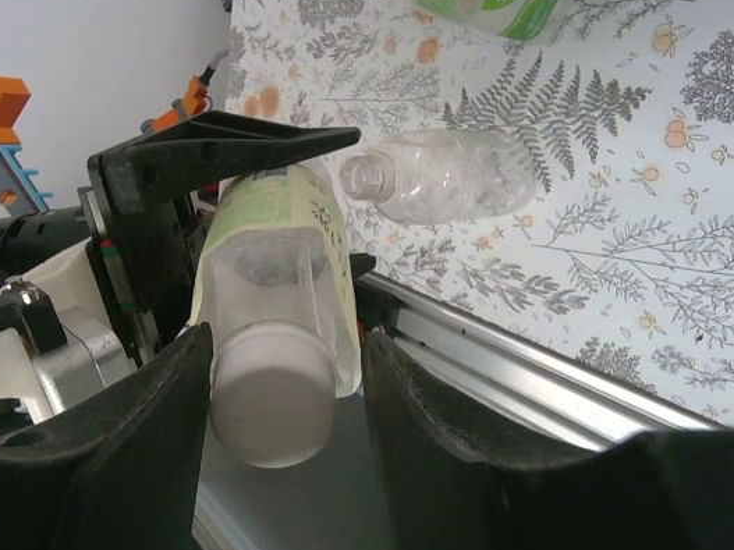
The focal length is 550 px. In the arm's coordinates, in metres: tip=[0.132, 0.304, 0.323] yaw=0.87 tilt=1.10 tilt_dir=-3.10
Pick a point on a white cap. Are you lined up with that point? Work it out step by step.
White cap: at (276, 375)
Spot straight below the gripper: (699, 254)
Gap right in the image ≈ 0.020 m, after correcting for the viewing angle (in raw pixels, the point is left of the landing spot)
Gap up in the image ≈ -0.002 m
Image right, in the arm's axes = (cos(yaw), sin(yaw)) = (cos(0.87), sin(0.87)) = (0.645, 0.764)
Image up, in the arm's axes = (-sin(yaw), cos(yaw)) = (-0.764, 0.645)
Move = gap right × image right + gap up × image up = 0.020 × (0.645, 0.764) + (-0.002) × (-0.764, 0.645) = (0.014, 0.014) m
Goal = tip + move = (0.132, 0.304) + (0.014, 0.014) = (0.146, 0.318) m
Distance to move = √(0.014² + 0.014²) = 0.01980 m
Lined up (within 0.02 m)? 0.01980 < 0.02, so yes
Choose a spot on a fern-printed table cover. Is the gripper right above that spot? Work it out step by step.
Fern-printed table cover: at (613, 270)
Spot straight below the gripper: (699, 254)
Gap right in the image ≈ -0.048 m
Gap up in the image ≈ -0.016 m
Image right, in the arm's axes = (cos(yaw), sin(yaw)) = (cos(0.87), sin(0.87)) = (0.645, 0.764)
Image up, in the arm's axes = (-sin(yaw), cos(yaw)) = (-0.764, 0.645)
Move = gap right × image right + gap up × image up = -0.048 × (0.645, 0.764) + (-0.016) × (-0.764, 0.645) = (-0.019, -0.047) m
Goal = tip + move = (0.132, 0.304) + (-0.019, -0.047) = (0.113, 0.257) m
Distance to move = √((-0.019)² + (-0.047)²) = 0.051 m
Lined up (within 0.02 m)? 0.051 ≥ 0.02, so no
